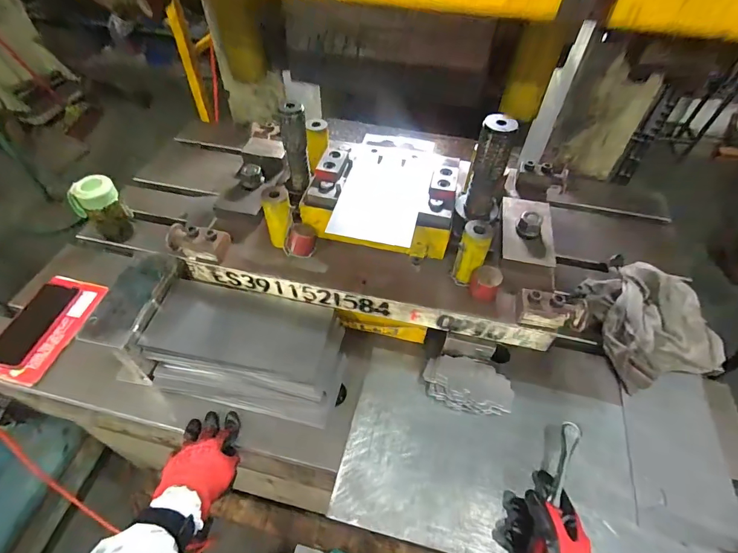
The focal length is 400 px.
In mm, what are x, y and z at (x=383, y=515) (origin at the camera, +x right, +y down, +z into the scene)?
(19, 317, 525)

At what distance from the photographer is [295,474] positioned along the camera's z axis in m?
0.63

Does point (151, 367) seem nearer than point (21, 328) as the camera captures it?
Yes

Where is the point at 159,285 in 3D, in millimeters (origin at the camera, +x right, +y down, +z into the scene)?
(-318, 14, 602)

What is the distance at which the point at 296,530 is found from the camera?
1157 mm

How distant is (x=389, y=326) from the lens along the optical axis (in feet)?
2.17

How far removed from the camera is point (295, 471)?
62.9cm

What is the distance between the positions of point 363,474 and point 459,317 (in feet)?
0.85

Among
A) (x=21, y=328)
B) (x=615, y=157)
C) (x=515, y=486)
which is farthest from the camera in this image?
(x=615, y=157)

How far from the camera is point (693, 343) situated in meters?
0.67

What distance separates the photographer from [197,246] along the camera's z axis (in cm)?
62.2

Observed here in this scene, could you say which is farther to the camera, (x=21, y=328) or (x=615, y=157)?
(x=615, y=157)

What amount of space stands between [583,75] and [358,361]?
75.3 cm

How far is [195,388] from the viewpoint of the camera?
0.61 m

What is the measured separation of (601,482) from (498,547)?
17.3 centimetres

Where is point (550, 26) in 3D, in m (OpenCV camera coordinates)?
(0.160, -0.221, 0.351)

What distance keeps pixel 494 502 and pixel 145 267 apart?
23.83 inches

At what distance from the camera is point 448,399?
0.60 meters

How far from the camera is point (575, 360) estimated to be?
0.67m

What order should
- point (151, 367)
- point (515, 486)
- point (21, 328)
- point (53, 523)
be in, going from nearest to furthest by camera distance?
point (515, 486) < point (151, 367) < point (21, 328) < point (53, 523)

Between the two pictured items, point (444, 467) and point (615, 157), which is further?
point (615, 157)

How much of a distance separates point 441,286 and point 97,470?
1.59m

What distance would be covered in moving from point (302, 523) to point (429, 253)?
3.143ft
